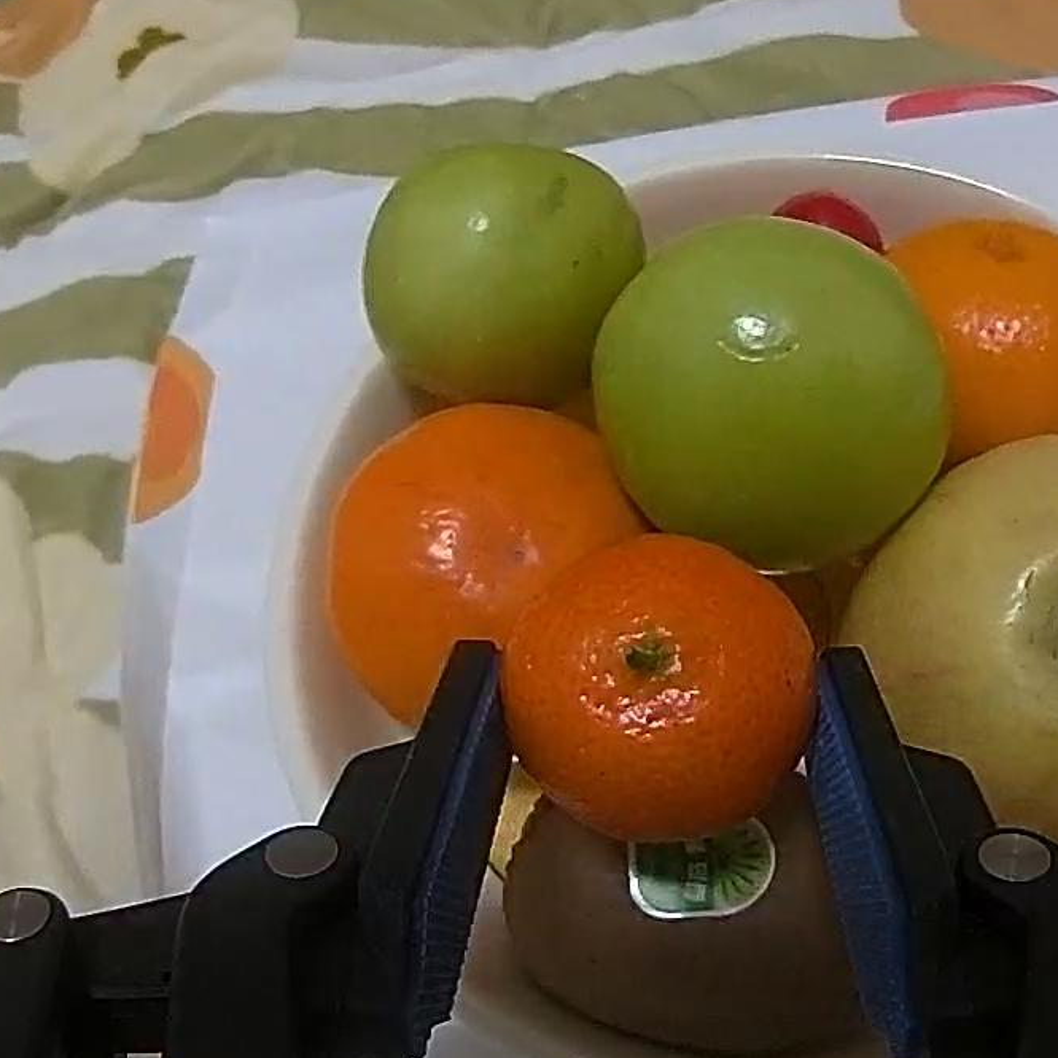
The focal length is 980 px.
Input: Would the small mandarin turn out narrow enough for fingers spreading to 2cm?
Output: nope
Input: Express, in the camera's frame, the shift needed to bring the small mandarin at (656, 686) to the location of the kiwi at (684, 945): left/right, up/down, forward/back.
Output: 0.4cm to the right, 4.4cm down, 1.9cm forward
